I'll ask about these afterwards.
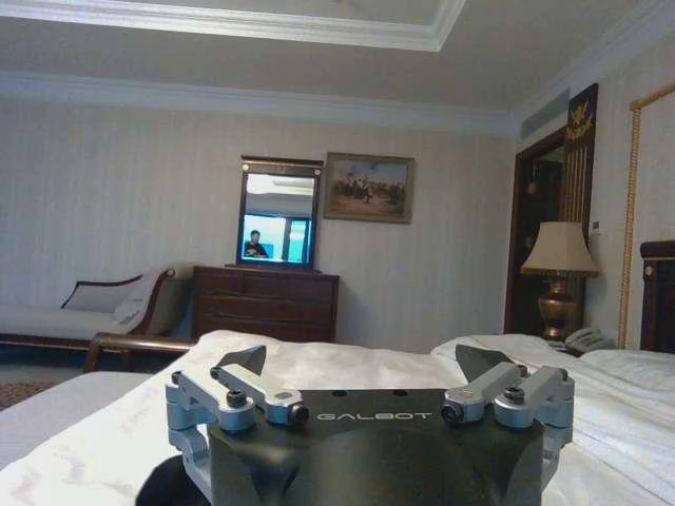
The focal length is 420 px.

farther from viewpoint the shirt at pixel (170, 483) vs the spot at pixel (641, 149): The spot at pixel (641, 149)
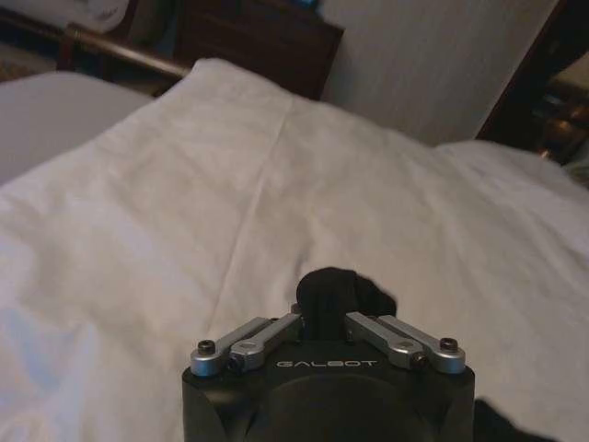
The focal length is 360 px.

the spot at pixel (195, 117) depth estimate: 0.81 m
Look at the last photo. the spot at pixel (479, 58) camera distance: 3.05 m
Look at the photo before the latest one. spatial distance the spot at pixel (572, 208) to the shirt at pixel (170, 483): 2.98 m
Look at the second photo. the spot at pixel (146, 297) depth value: 0.34 m
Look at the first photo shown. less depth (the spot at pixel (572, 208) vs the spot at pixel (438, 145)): The spot at pixel (572, 208)
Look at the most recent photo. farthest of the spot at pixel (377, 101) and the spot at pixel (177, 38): The spot at pixel (377, 101)
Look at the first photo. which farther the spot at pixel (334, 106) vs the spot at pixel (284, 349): The spot at pixel (334, 106)
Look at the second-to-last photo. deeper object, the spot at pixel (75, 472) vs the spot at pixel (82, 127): The spot at pixel (82, 127)
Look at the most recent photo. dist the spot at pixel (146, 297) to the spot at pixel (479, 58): 3.54 m
